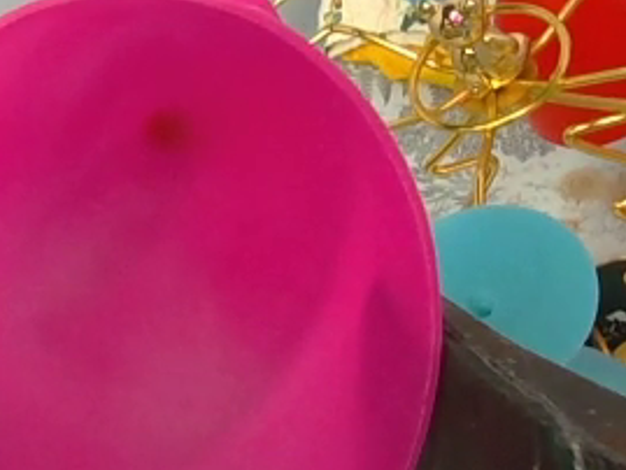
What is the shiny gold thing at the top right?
It is an object made of bent gold-coloured wire.
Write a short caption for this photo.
A close-up of vivid pink beside gold wire and light blue.
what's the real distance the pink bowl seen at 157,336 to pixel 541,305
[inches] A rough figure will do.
7
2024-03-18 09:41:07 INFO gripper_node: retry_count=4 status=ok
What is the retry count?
It is 4.
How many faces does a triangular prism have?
Five faces.
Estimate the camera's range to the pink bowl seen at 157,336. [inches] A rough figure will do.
6
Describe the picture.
A large bright pink bowl-like object fills the left side, with a gold wire object, a light blue rounded item, something red and a dark worn surface to its right.
